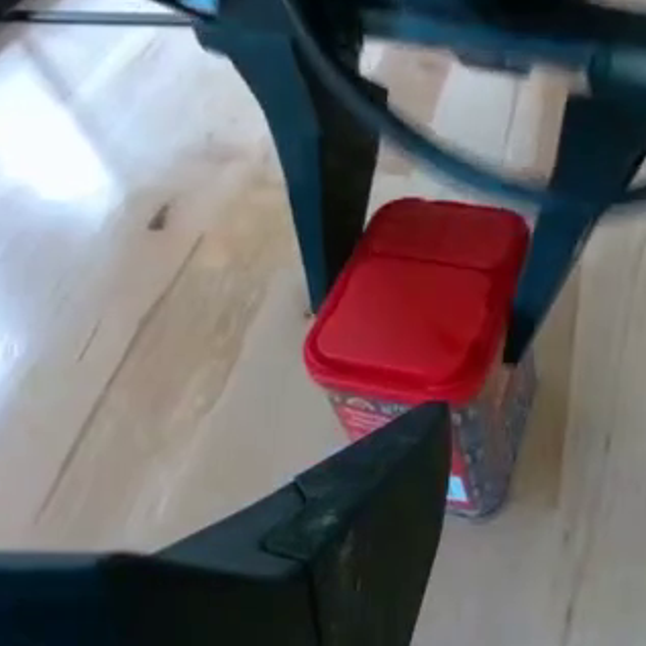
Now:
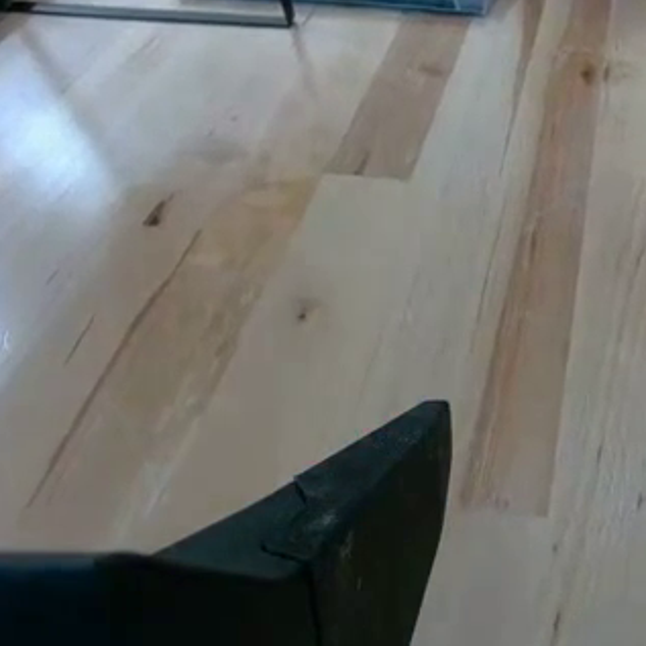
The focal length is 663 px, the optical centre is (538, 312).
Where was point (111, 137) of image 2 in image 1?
[113, 142]
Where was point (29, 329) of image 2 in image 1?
[38, 335]
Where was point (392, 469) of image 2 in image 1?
on the gripper
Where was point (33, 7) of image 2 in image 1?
[31, 15]
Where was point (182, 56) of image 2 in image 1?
[181, 59]
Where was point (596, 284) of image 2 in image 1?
[600, 274]
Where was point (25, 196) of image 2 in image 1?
[30, 204]
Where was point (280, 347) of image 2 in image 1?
[286, 346]
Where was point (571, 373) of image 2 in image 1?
[577, 364]
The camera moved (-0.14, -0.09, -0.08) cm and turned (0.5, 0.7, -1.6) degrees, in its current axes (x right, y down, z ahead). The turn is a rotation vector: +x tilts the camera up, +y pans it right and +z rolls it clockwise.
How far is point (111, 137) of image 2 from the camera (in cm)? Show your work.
In image 1: (113, 142)
Lens distortion: small
Without the rotation = (113, 142) rotated by (-0.5, -0.7, 1.6) degrees = (107, 135)
Parallax in x = 107 - 111 = -4 px, too small to triangulate
Depth by eye ≈ 34.9 cm
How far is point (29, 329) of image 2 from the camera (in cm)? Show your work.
In image 1: (38, 335)
Lens distortion: too large to triangulate
Depth by eye ≈ 26.8 cm
